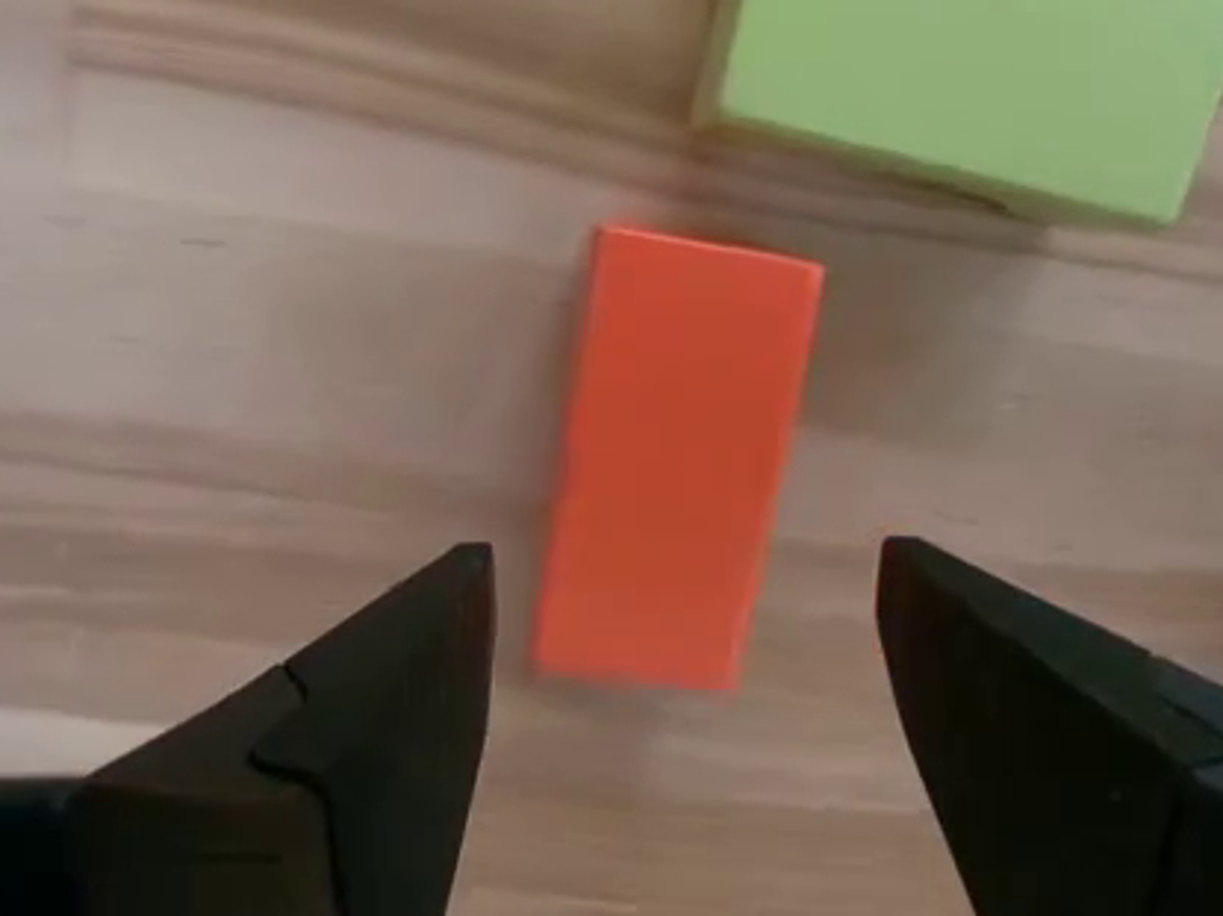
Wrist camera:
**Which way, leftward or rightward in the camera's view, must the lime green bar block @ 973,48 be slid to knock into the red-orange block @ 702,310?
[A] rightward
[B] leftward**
[B] leftward

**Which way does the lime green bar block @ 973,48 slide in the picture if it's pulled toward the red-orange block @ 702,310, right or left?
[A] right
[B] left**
[B] left

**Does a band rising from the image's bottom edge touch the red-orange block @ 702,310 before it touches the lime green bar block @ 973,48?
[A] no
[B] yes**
[B] yes

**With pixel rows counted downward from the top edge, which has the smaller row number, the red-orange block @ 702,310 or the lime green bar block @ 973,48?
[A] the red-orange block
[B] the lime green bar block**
[B] the lime green bar block

